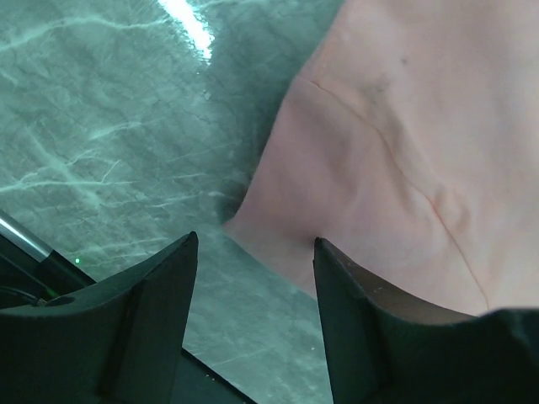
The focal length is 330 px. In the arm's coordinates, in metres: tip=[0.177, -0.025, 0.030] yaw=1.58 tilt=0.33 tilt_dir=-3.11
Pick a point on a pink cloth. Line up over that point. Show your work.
Pink cloth: pixel (401, 156)
Where the gripper would land: (257, 212)
Gap right in the picture ~ 0.065 m
Gap up in the picture ~ 0.033 m
Picture right, in the arm's axes = (cos(yaw), sin(yaw)) = (cos(1.58), sin(1.58)) = (-0.009, 1.000)
Picture up, in the arm's axes = (-sin(yaw), cos(yaw)) = (-1.000, -0.009)
Move = gap right * picture right + gap up * picture up = 0.065 * (-0.009, 1.000) + 0.033 * (-1.000, -0.009) = (-0.034, 0.065) m
Target = tip + move = (0.177, -0.025) + (-0.034, 0.065) = (0.143, 0.040) m
Length of the move = sqrt((-0.034)**2 + 0.065**2) = 0.073 m
Lined up already (within 0.02 m)? 0.073 >= 0.02, so no
